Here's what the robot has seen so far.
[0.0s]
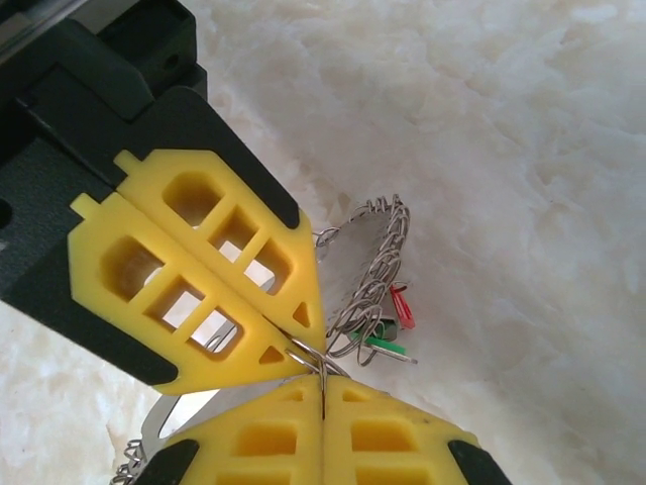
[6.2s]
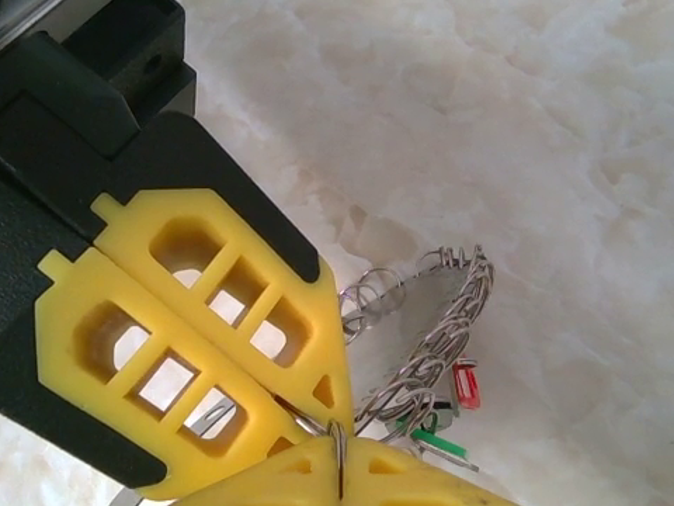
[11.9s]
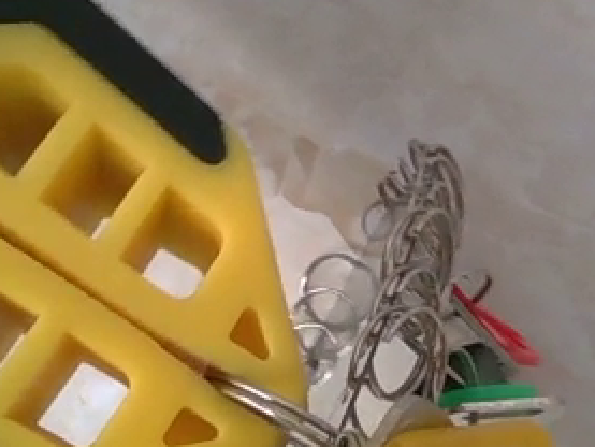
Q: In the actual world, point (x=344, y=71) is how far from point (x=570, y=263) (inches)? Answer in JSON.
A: {"estimate_in": 3.9}
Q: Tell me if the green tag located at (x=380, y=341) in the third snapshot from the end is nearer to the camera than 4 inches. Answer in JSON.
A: {"estimate": false}
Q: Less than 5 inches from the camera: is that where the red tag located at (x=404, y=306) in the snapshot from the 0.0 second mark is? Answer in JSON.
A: {"estimate": false}
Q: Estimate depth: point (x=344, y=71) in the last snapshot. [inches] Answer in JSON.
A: {"estimate_in": 11.0}
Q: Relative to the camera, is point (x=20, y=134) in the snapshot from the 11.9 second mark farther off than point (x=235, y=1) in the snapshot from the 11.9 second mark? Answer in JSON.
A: {"estimate": false}
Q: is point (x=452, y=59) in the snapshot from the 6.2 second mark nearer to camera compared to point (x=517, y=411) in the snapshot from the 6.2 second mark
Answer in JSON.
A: {"estimate": false}
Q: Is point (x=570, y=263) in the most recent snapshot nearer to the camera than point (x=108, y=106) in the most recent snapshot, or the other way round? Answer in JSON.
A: {"estimate": "point (x=108, y=106) in the most recent snapshot"}
